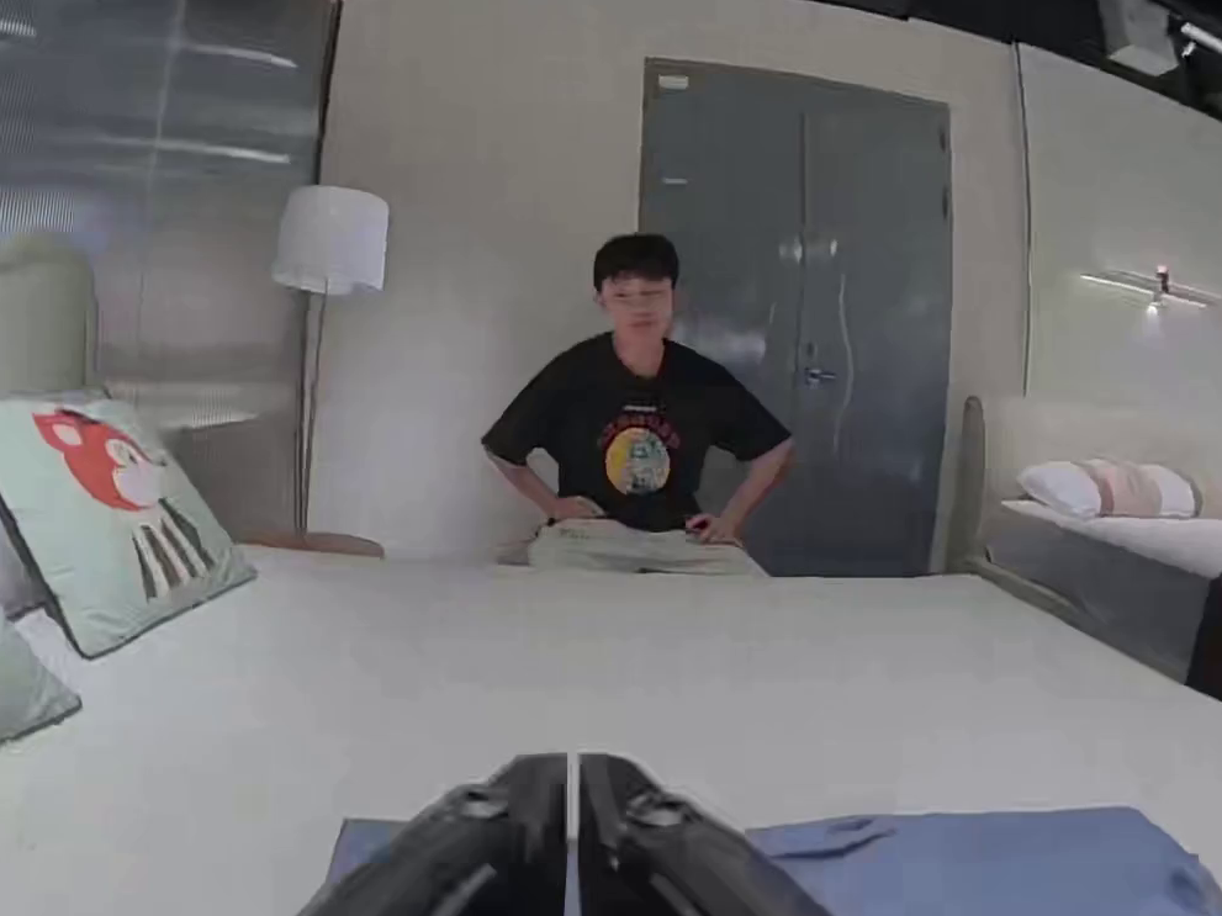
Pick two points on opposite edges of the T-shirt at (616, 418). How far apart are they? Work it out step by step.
Real size: about 48.9 cm
Edge pixels: (556, 358), (697, 499)
Size in pixels = sqrt((697 - 556)^2 + (499 - 358)^2) = 199 px
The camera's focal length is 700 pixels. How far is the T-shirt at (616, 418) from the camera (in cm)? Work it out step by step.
Depth = focal length * real size / size in pixels = 700 * 48.9 / 199 = 172.0 cm
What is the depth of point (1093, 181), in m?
2.778
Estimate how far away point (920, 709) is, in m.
0.735
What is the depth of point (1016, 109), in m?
2.766
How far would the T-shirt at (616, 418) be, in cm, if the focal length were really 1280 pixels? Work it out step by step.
Depth = focal length * real size / size in pixels = 1280 * 48.9 / 199 = 314.5 cm
